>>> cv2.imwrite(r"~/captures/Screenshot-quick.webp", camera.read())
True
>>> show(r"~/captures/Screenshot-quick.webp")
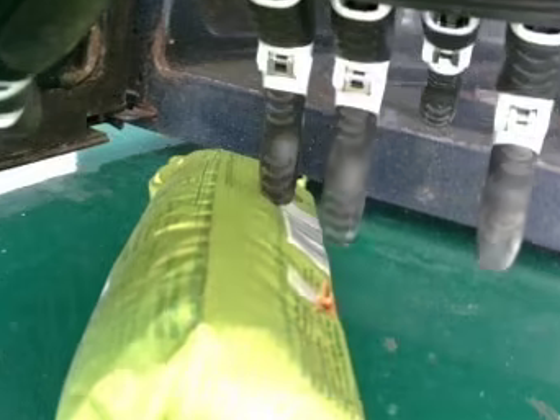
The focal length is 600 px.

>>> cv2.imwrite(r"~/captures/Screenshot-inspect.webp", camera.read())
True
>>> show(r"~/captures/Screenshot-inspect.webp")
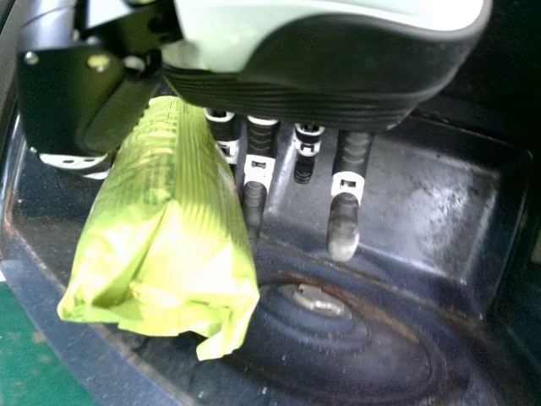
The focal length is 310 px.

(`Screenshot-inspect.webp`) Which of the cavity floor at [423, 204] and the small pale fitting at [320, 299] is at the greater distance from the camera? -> the cavity floor
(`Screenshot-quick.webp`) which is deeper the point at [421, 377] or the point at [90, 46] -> the point at [90, 46]
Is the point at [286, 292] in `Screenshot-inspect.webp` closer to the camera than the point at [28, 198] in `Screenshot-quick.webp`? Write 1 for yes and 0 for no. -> 1
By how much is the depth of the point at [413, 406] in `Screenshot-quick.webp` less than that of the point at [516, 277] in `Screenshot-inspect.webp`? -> 52 mm
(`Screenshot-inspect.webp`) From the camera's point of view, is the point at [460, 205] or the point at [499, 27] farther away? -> the point at [460, 205]
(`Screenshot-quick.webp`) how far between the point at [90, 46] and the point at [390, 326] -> 186 mm
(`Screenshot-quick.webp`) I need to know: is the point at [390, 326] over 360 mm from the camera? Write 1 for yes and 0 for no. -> 0
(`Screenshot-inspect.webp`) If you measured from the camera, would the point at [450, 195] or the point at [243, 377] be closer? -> the point at [243, 377]
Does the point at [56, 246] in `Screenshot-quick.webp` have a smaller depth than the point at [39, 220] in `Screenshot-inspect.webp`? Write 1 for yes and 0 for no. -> 0
